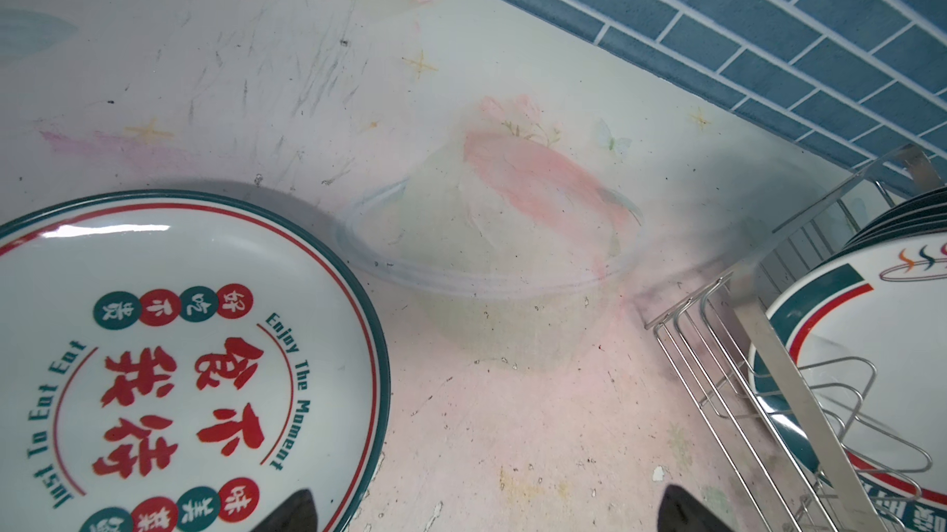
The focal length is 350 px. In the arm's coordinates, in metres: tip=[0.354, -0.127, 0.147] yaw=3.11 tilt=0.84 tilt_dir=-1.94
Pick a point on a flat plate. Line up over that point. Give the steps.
Flat plate: at (178, 392)
Going straight down, the gripper lands at: (405, 457)
Gap right in the image: about -0.118 m
Gap up in the image: about 0.035 m
Image right, in the arm's axes = (cos(yaw), sin(yaw)) = (cos(3.11), sin(3.11)) = (-1.000, 0.032)
Image up, in the arm's axes = (-sin(yaw), cos(yaw)) = (-0.032, -1.000)
Move = gap right * image right + gap up * image up = -0.118 * (-1.000, 0.032) + 0.035 * (-0.032, -1.000) = (0.117, -0.039) m
Target = tip + move = (0.354, -0.127) + (0.117, -0.039) = (0.471, -0.166) m
Distance to move = sqrt(0.117^2 + (-0.039)^2) = 0.123 m
Lined up before the move (within 0.02 m)? 0.123 >= 0.02, so no
